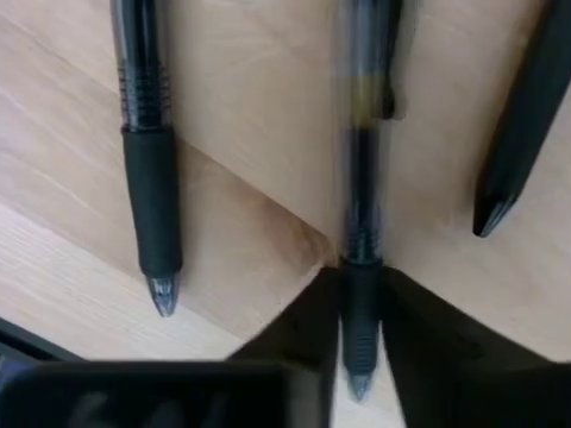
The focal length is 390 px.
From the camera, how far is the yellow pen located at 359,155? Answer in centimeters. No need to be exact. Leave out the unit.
8
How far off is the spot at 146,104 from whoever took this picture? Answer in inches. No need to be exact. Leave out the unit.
3
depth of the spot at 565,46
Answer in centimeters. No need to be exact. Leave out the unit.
6
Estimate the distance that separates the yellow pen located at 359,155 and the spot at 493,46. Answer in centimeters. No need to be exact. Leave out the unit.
3
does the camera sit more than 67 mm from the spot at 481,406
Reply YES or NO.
NO.
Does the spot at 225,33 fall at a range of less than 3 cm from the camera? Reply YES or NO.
NO.
